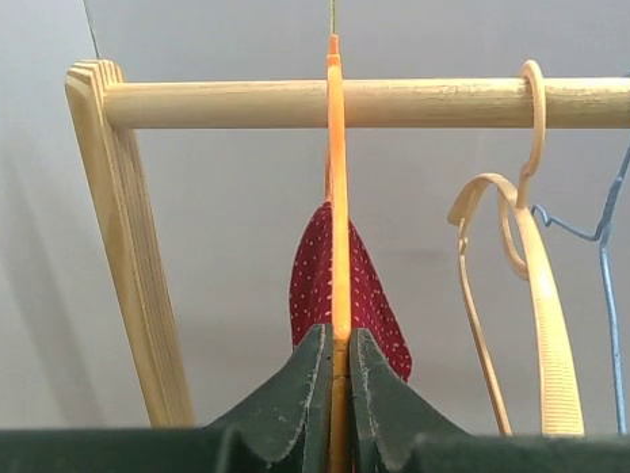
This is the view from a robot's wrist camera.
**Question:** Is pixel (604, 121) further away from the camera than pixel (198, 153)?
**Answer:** No.

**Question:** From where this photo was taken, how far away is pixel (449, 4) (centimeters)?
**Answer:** 50.7

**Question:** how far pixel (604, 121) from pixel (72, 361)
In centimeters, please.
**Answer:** 44.2

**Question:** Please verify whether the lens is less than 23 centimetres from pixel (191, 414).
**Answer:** No.

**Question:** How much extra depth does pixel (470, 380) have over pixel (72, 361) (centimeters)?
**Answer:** 23.5

